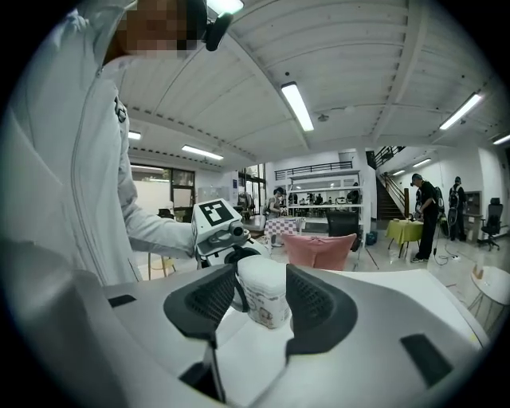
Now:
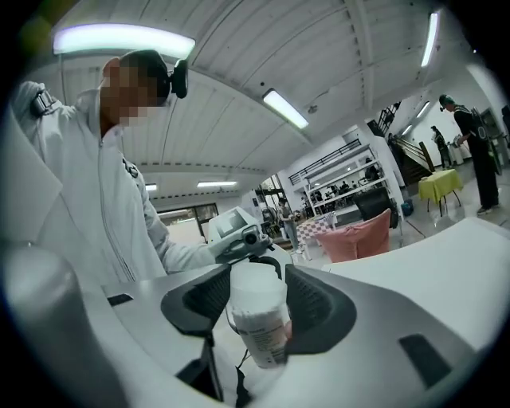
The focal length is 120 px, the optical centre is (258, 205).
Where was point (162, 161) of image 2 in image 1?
[155, 111]
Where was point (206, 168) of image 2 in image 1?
[198, 133]
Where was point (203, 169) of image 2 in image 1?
[194, 133]
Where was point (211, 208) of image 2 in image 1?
[189, 175]
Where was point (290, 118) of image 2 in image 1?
[299, 117]
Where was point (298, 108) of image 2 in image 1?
[310, 111]
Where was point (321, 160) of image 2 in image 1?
[310, 167]
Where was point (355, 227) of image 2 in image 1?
[320, 239]
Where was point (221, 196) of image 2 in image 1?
[202, 166]
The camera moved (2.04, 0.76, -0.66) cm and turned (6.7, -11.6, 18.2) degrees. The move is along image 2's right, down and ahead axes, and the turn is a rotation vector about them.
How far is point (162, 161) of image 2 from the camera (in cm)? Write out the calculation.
Same point in image 1: (155, 111)
Lens distortion: too large to triangulate
Estimated depth ≈ 212.8 cm
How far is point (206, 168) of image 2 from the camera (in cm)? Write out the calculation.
Same point in image 1: (198, 133)
Lens distortion: too large to triangulate
Estimated depth ≈ 301.5 cm
